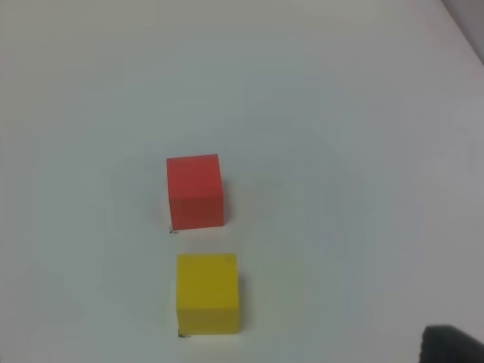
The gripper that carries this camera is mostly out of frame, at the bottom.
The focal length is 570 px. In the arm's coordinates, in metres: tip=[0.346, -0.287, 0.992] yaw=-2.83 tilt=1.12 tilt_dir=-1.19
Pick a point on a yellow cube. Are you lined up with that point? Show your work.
Yellow cube: pixel (209, 293)
Spot straight below the gripper: below the picture
Offset right in the picture ≈ -0.005 m
Offset up in the picture ≈ 0.142 m
Picture right, in the arm's axes = (cos(yaw), sin(yaw)) = (cos(-2.83), sin(-2.83)) = (-0.952, -0.307)
Picture up, in the arm's axes = (-sin(yaw), cos(yaw)) = (0.307, -0.952)
Move = offset right * picture right + offset up * picture up = -0.005 * (-0.952, -0.307) + 0.142 * (0.307, -0.952) = (0.048, -0.134) m
New position = tip + move = (0.346, -0.287) + (0.048, -0.134) = (0.394, -0.421) m
Distance to move = sqrt(0.048^2 + (-0.134)^2) = 0.142 m
Lined up (within 0.02 m)? 0.142 >= 0.02, so no
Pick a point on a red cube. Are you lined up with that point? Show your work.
Red cube: pixel (193, 189)
Spot straight below the gripper: below the picture
Offset right in the picture ≈ -0.011 m
Offset up in the picture ≈ 0.225 m
Picture right, in the arm's axes = (cos(yaw), sin(yaw)) = (cos(-2.83), sin(-2.83)) = (-0.952, -0.307)
Picture up, in the arm's axes = (-sin(yaw), cos(yaw)) = (0.307, -0.952)
Move = offset right * picture right + offset up * picture up = -0.011 * (-0.952, -0.307) + 0.225 * (0.307, -0.952) = (0.080, -0.211) m
New position = tip + move = (0.346, -0.287) + (0.080, -0.211) = (0.426, -0.498) m
Distance to move = sqrt(0.080^2 + (-0.211)^2) = 0.226 m
Lined up (within 0.02 m)? 0.226 >= 0.02, so no
